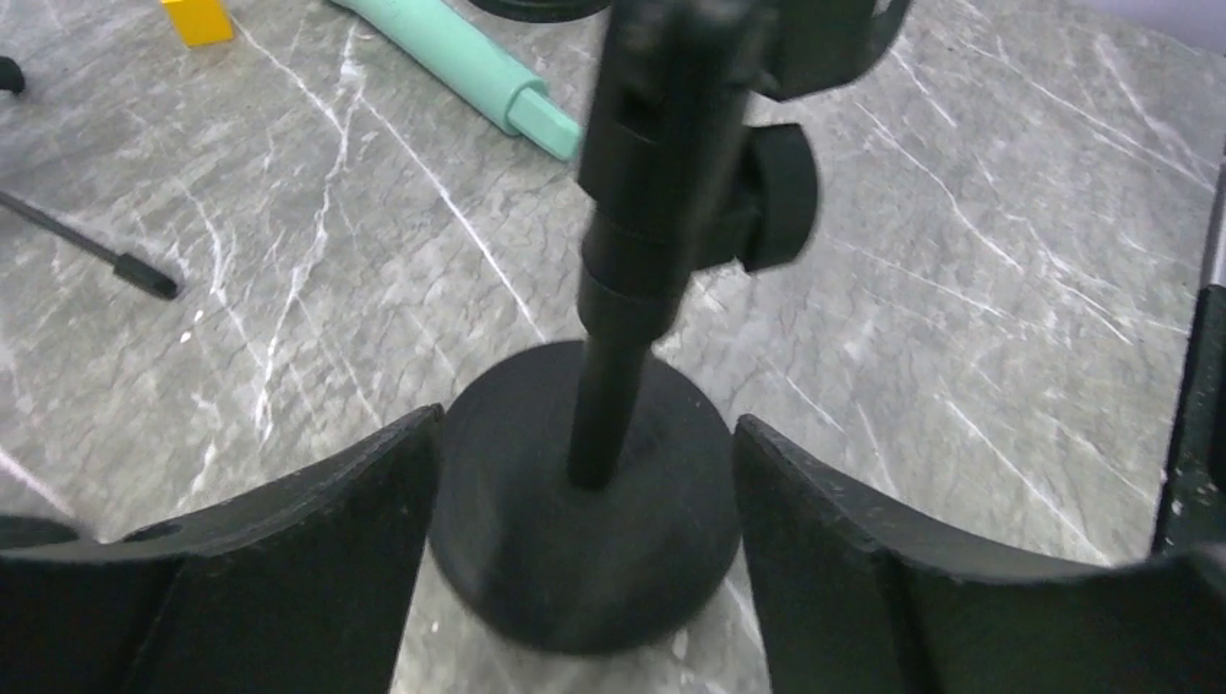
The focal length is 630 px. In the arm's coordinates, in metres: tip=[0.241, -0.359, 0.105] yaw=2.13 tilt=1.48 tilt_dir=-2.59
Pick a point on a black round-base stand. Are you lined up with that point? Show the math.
Black round-base stand: at (584, 570)
Spot straight below the gripper: (585, 424)
Offset right in the image ~ 0.003 m
Offset up in the image ~ -0.015 m
Image right, in the arm's axes = (cos(yaw), sin(yaw)) = (cos(2.13), sin(2.13)) = (-0.531, 0.848)
Image up, in the arm's axes = (-sin(yaw), cos(yaw)) = (-0.848, -0.531)
Move = offset right * image right + offset up * image up = 0.003 * (-0.531, 0.848) + (-0.015) * (-0.848, -0.531) = (0.011, 0.011) m
Target = tip + move = (0.241, -0.359) + (0.011, 0.011) = (0.252, -0.348) m
Length of the move = sqrt(0.011**2 + 0.011**2) = 0.016 m
Lined up (within 0.02 m)? 0.016 < 0.02, so yes
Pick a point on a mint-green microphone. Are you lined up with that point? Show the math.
Mint-green microphone: at (492, 80)
Spot straight below the gripper: (585, 424)
Offset right in the image ~ -0.051 m
Offset up in the image ~ 0.212 m
Image right, in the arm's axes = (cos(yaw), sin(yaw)) = (cos(2.13), sin(2.13)) = (-0.531, 0.848)
Image up, in the arm's axes = (-sin(yaw), cos(yaw)) = (-0.848, -0.531)
Move = offset right * image right + offset up * image up = -0.051 * (-0.531, 0.848) + 0.212 * (-0.848, -0.531) = (-0.153, -0.156) m
Target = tip + move = (0.241, -0.359) + (-0.153, -0.156) = (0.088, -0.515) m
Length of the move = sqrt((-0.153)**2 + (-0.156)**2) = 0.219 m
Lined up (within 0.02 m)? 0.219 >= 0.02, so no
